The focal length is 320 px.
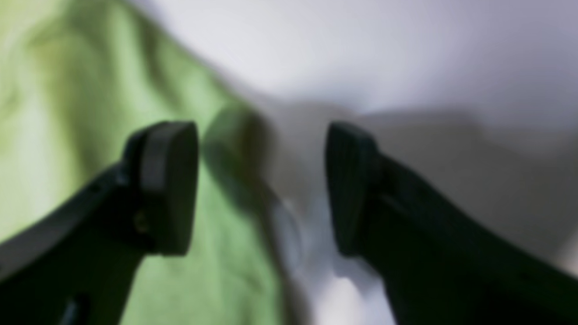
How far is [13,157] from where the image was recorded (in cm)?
14.6

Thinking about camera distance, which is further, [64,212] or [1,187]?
[1,187]

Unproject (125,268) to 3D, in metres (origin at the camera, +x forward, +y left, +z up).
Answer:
(0.079, 0.042, -0.027)

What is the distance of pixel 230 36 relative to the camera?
0.455ft

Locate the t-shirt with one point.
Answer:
[31, 98]

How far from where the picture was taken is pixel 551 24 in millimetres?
116

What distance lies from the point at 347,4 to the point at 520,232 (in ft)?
0.34

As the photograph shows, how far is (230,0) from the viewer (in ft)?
0.46

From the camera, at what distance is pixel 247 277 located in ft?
0.42

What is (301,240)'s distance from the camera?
0.13 metres

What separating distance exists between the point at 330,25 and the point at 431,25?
37 millimetres

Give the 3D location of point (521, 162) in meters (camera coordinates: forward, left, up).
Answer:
(0.115, -0.078, 0.000)

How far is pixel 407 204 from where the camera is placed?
7.3 cm

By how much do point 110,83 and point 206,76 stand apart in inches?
1.71

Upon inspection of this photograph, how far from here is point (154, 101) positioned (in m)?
0.13

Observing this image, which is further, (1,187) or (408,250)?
(1,187)

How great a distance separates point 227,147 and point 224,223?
1.25 inches
